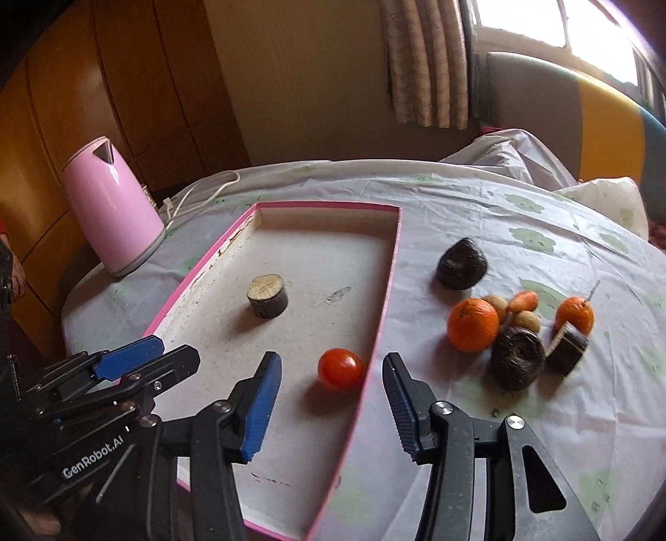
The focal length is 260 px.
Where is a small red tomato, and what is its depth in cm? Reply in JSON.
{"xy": [340, 369], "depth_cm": 15.1}
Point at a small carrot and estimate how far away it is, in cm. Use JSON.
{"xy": [523, 301], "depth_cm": 16.1}
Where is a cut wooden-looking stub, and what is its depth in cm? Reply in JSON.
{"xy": [267, 296], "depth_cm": 19.9}
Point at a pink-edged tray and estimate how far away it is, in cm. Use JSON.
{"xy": [200, 266], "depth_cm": 24.4}
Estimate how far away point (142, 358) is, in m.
0.138
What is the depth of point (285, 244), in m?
0.288
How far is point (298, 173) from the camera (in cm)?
41.2
